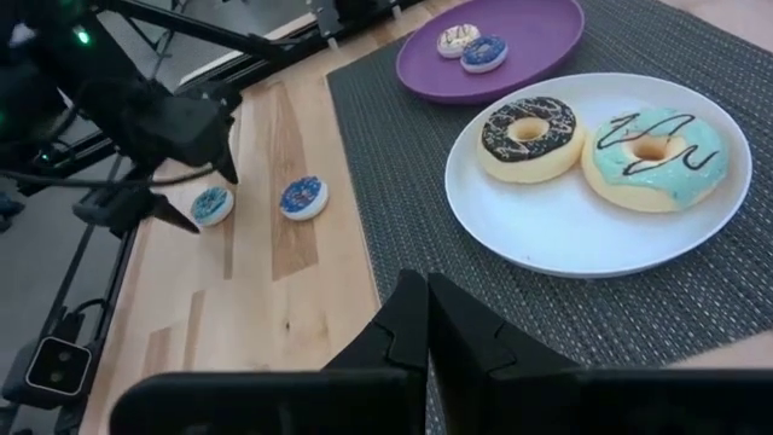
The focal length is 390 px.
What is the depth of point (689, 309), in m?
0.221
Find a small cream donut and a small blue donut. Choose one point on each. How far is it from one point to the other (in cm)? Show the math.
Small cream donut: at (463, 34), depth ≈ 44.8 cm
Small blue donut: at (487, 47), depth ≈ 41.5 cm
Gap in the image plane ≈ 3.6 cm
Depth gap = 44.8 - 41.5 = 3.3 cm
Distance = √(gap in the image plane² + depth gap²) = √(3.6² + 3.3²) = 4.9 cm
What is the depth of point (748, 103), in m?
0.287
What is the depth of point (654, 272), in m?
0.240
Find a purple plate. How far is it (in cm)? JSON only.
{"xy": [540, 24], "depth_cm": 42.4}
